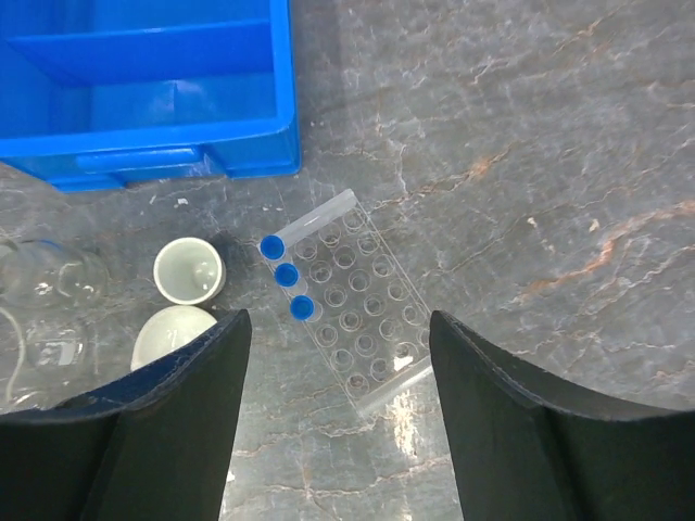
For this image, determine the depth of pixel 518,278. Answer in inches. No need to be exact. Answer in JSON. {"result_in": 12}
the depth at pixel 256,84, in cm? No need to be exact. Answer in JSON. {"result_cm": 33}
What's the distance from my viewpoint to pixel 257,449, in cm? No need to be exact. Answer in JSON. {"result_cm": 30}
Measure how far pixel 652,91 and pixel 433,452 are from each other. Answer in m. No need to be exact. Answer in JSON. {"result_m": 0.33}
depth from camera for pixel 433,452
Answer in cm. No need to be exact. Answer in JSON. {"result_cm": 30}
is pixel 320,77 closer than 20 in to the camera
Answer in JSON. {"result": true}
